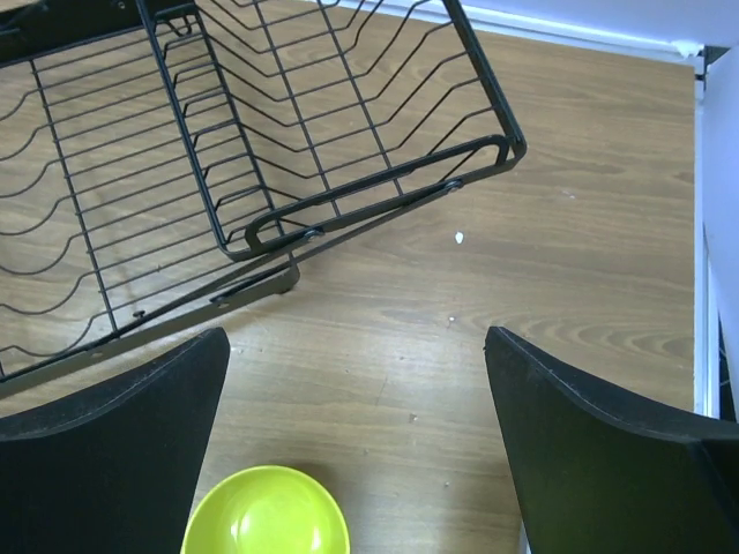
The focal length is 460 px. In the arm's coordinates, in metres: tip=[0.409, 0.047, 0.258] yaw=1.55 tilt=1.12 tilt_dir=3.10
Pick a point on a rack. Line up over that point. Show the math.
Rack: pixel (186, 204)
Going straight down, the gripper lands at: (352, 371)
Error right in the image ≈ -0.149 m
Error up in the image ≈ 0.147 m
Image right, in the arm's axes = (cos(yaw), sin(yaw)) = (cos(1.55), sin(1.55)) = (0.021, 1.000)
Image up, in the arm's axes = (-sin(yaw), cos(yaw)) = (-1.000, 0.021)
Move = error right × image right + error up × image up = -0.149 × (0.021, 1.000) + 0.147 × (-1.000, 0.021) = (-0.150, -0.146) m
Target = tip + move = (0.409, 0.047) + (-0.150, -0.146) = (0.259, -0.099) m
Distance to move = √((-0.150)² + (-0.146)²) = 0.209 m
Lined up to begin with (within 0.02 m)? 0.209 ≥ 0.02, so no
